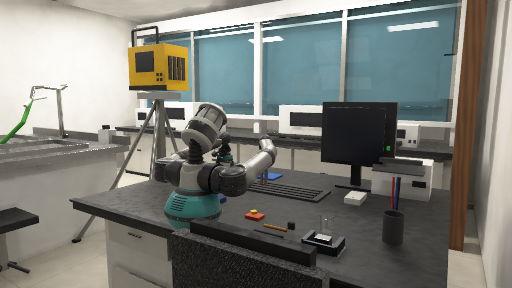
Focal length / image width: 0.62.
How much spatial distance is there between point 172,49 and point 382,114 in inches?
82.05

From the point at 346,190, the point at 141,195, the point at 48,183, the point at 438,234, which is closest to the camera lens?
the point at 438,234

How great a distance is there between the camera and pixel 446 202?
6.806 feet

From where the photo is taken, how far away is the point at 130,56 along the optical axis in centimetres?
333.1

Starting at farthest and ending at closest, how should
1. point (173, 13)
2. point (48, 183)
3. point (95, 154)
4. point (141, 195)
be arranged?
point (173, 13), point (95, 154), point (48, 183), point (141, 195)

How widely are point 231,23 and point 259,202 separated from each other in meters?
3.859

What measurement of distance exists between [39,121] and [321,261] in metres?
5.448

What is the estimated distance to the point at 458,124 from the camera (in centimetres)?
296.1

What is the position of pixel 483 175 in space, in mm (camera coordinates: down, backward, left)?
(339, -3454, -2449)

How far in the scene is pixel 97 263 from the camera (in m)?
2.817

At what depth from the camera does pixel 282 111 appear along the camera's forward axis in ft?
14.581

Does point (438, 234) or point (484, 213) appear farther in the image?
point (484, 213)

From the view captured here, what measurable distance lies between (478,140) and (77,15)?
656.8 centimetres

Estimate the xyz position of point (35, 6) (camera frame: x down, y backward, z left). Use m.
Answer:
(-2.140, -4.995, 3.432)

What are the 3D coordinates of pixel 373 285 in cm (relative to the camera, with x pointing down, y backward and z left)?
(49.6, -112.5, -41.2)

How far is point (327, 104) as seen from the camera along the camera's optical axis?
7.831 ft

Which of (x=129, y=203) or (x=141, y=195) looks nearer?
(x=129, y=203)

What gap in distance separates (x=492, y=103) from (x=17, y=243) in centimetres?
466.6

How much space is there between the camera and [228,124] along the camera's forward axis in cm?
562.3

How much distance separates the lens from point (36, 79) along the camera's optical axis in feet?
16.683

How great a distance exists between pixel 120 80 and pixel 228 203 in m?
5.262

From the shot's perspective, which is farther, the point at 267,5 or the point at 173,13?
the point at 173,13

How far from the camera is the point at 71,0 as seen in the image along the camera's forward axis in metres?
5.185
